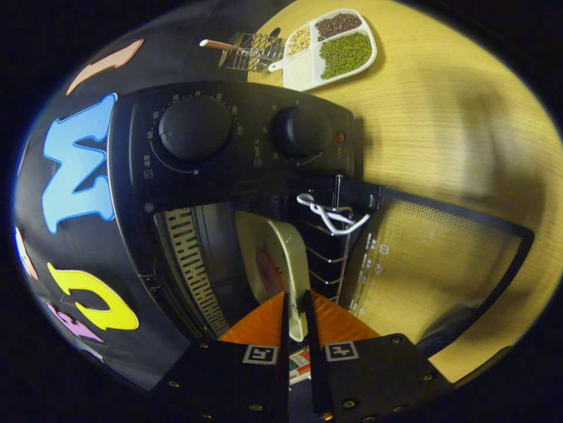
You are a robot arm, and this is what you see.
In this photo, of the point at <293, 181> and the point at <160, 127>, the one closer to the camera is the point at <160, 127>.
In this photo, of the point at <207, 94> and the point at <309, 97>, the one closer to the camera is the point at <207, 94>.
In this photo, of the point at <384, 194> and the point at <421, 229>, the one closer to the camera is the point at <421, 229>.
The segment joining the point at <207, 94> and the point at <309, 97> has a length of 2.9 inches.
The z-distance from the camera to the point at <326, 107> is 4.8 inches.
From the point at <384, 194> to the point at <421, 229> it is 1.9 inches.
